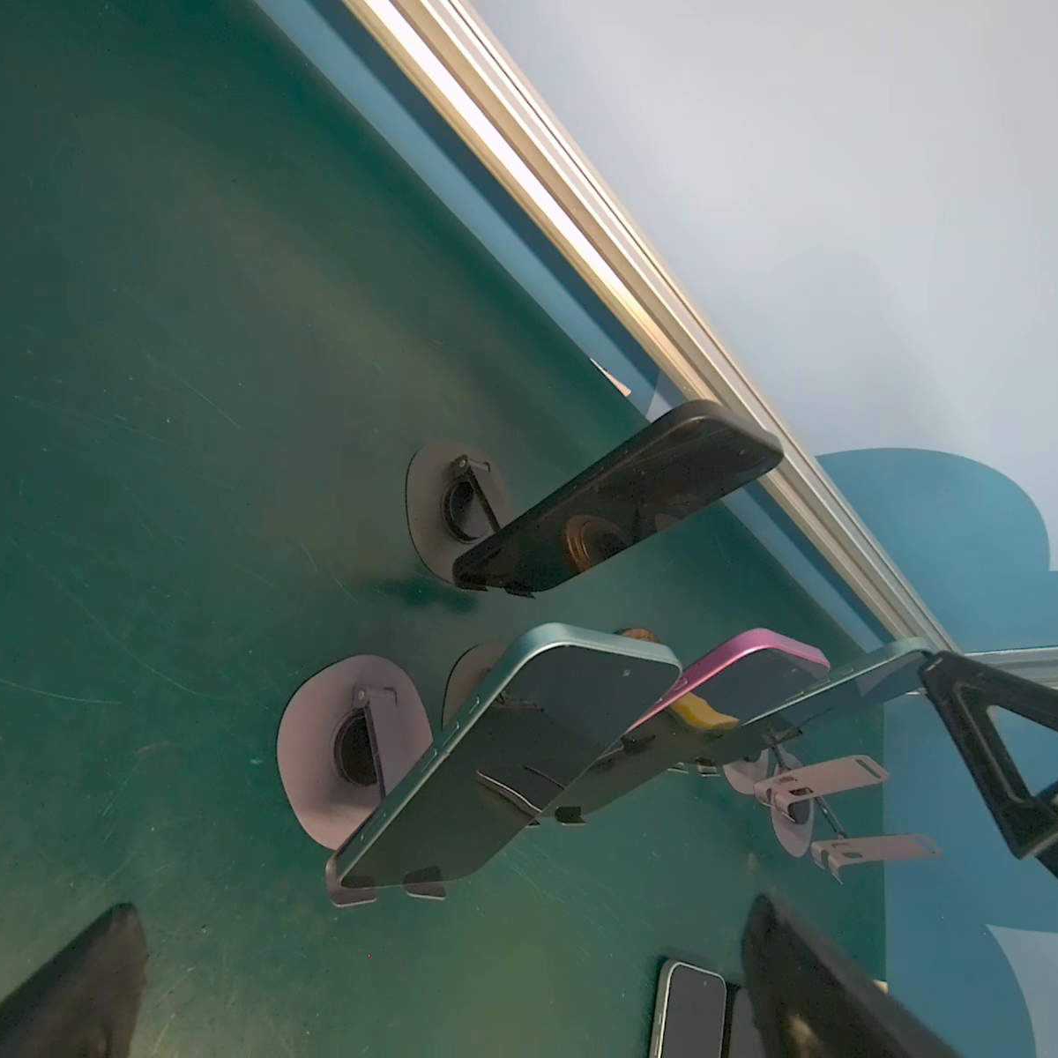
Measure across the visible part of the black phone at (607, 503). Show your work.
Actual size ~ 15.1 cm
Endpoints: (462, 586), (750, 423)
Apparent size = sqrt((750 - 462)**2 + (586 - 423)**2) = 331 px
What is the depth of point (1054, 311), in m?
0.349
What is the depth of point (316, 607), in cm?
28.4
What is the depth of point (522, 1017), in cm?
32.2
